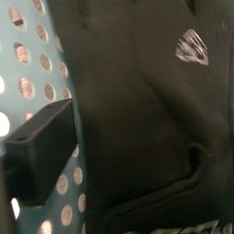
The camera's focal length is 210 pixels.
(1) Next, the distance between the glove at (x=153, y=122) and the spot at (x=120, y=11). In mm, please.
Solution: 53 mm
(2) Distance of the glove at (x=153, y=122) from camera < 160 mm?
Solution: Yes
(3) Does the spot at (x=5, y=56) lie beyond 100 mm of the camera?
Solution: No
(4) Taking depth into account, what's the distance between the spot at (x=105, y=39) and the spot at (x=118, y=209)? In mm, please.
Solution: 77 mm
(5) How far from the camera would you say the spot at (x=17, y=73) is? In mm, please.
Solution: 87 mm
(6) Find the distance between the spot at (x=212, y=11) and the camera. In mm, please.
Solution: 93 mm
